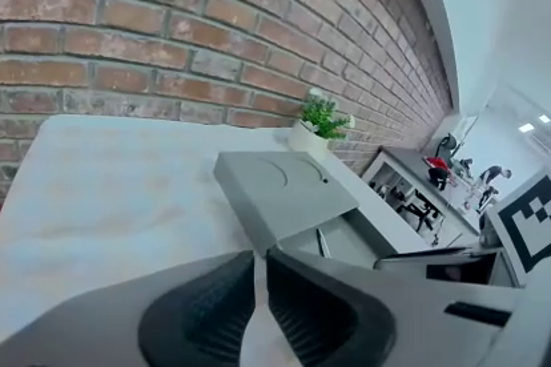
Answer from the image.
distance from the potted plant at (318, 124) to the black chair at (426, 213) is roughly 275 cm
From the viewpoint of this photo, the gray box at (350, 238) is 35 cm away.
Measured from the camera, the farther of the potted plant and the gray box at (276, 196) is the potted plant.
